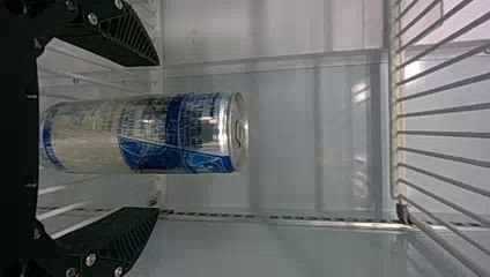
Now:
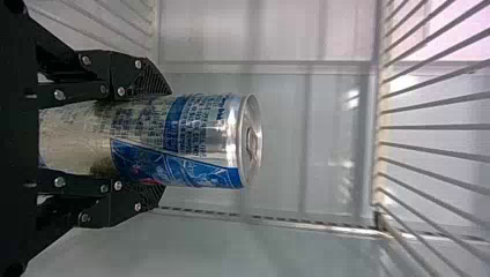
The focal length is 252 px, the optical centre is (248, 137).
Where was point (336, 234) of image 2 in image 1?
[357, 230]
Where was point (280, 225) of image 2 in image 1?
[298, 224]
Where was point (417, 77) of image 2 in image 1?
[432, 61]
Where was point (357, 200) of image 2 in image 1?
[377, 193]
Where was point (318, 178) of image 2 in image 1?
[334, 173]
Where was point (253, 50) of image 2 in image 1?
[257, 47]
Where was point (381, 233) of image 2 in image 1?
[407, 226]
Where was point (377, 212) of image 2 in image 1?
[400, 205]
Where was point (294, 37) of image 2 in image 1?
[299, 30]
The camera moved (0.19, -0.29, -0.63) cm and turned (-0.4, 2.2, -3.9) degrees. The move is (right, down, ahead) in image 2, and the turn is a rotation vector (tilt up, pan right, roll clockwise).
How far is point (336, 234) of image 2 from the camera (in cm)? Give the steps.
Match in image 1: (357, 230)
Lens distortion: small
Without the rotation = (357, 230) rotated by (0.4, -2.2, 3.9) degrees = (339, 233)
Disparity in x = 339 − 336 = 3 px, too small to triangulate
Depth ≈ 26.3 cm
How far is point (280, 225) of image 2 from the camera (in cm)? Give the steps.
Match in image 1: (298, 224)
Lens distortion: small
Without the rotation = (298, 224) rotated by (0.4, -2.2, 3.9) degrees = (282, 224)
Disparity in x = 282 − 280 = 2 px, too small to triangulate
Depth ≈ 27.8 cm
